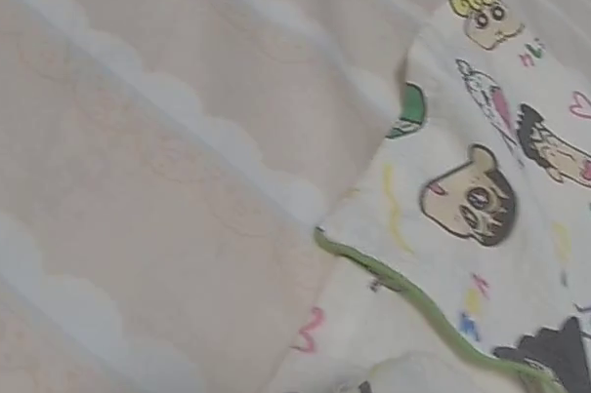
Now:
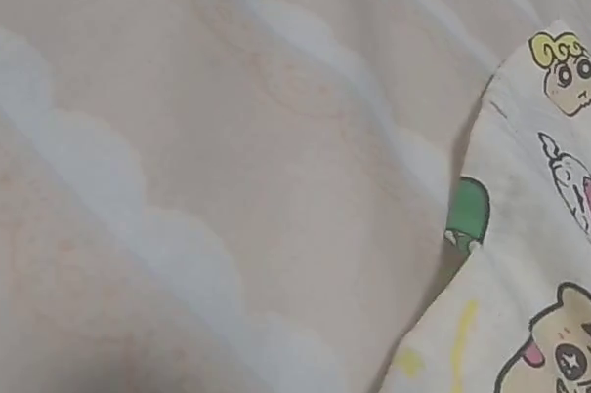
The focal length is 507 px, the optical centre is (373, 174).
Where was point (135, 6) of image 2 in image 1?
[176, 10]
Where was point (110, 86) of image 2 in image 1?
[173, 57]
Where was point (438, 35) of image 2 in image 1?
[378, 3]
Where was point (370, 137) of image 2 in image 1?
[331, 73]
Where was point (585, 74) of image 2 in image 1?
[499, 17]
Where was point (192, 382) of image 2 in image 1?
[240, 202]
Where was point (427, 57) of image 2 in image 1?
[370, 19]
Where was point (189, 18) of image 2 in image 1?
[209, 13]
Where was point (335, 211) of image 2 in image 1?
[312, 115]
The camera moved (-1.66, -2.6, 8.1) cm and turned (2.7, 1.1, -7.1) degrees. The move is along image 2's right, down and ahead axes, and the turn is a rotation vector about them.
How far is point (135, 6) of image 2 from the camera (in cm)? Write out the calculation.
Same point in image 1: (176, 10)
Lens distortion: too large to triangulate
Depth by eye ~ 11.7 cm
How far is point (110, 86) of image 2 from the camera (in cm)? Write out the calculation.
Same point in image 1: (173, 57)
Lens distortion: too large to triangulate
Depth by eye ~ 10.3 cm
